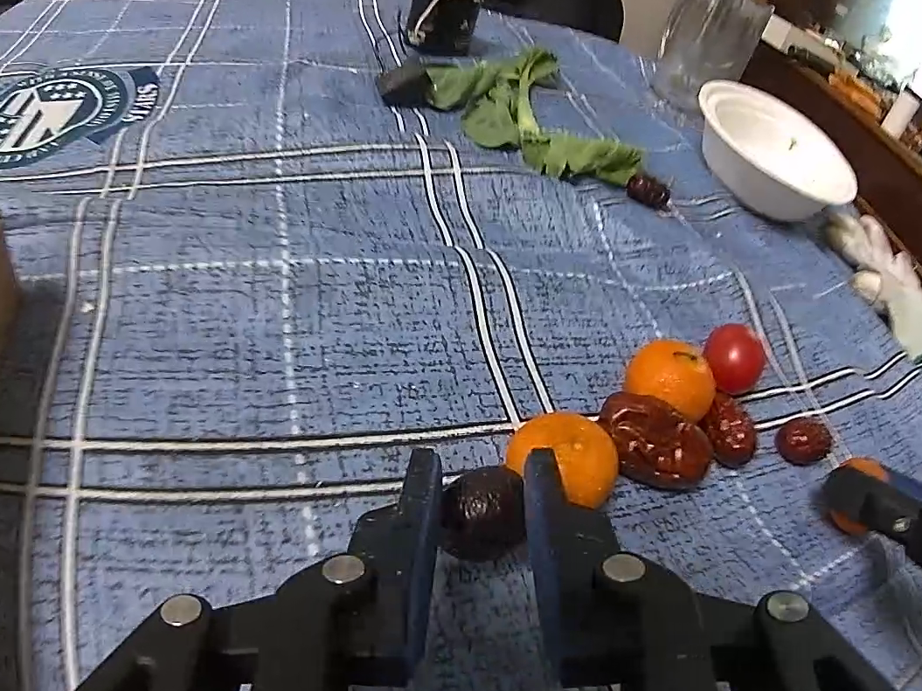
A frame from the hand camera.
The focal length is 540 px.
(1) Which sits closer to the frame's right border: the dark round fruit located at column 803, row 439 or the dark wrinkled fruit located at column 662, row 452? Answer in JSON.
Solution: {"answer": "the dark round fruit"}
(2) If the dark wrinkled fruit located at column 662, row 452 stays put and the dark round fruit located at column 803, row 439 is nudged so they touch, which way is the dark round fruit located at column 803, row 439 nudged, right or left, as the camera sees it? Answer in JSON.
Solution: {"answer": "left"}
